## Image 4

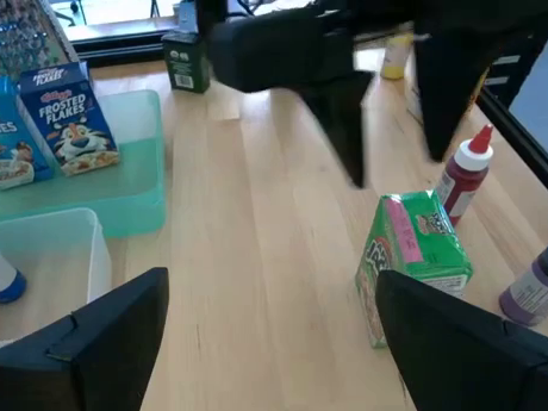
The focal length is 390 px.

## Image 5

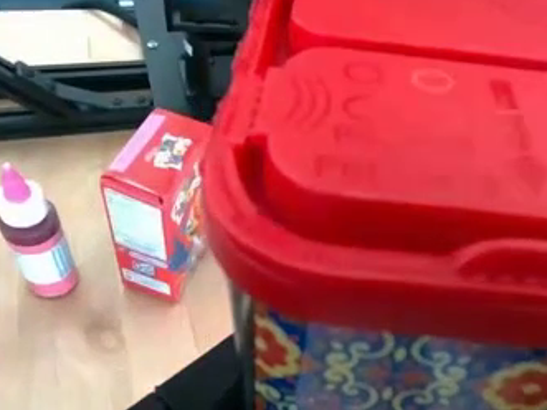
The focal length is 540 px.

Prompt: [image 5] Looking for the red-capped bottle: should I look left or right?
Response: Left

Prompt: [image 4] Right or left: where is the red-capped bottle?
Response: Right

